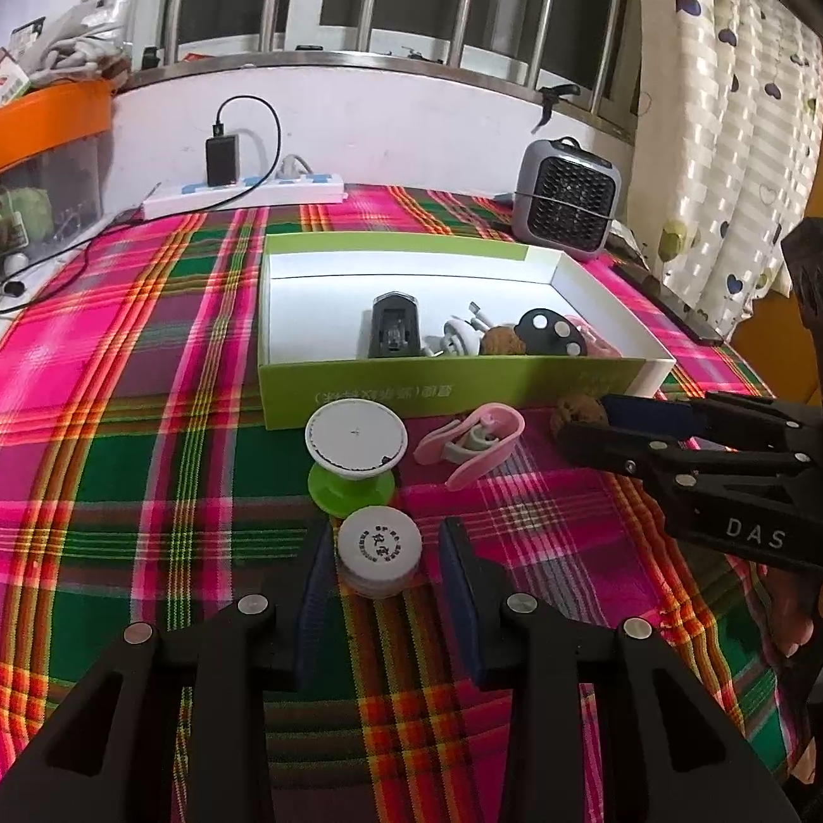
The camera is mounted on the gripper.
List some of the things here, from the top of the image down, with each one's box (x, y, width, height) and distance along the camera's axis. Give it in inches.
1. black power adapter: [206, 122, 33, 65], 13.8 in
2. gray fan heater: [512, 137, 109, 123], 13.3 in
3. white power strip: [142, 174, 204, 46], 15.8 in
4. green and white box: [258, 232, 417, 197], 9.8 in
5. black plastic device: [612, 258, 112, 89], 13.2 in
6. black plastic device: [369, 292, 52, 67], 7.5 in
7. black polka dot object: [515, 308, 72, 48], 8.5 in
8. white round bottle cap: [305, 398, 103, 82], 5.0 in
9. green and white stand: [305, 399, 103, 120], 5.0 in
10. pink clip: [413, 403, 112, 88], 6.2 in
11. white round bottle cap: [338, 506, 84, 93], 4.6 in

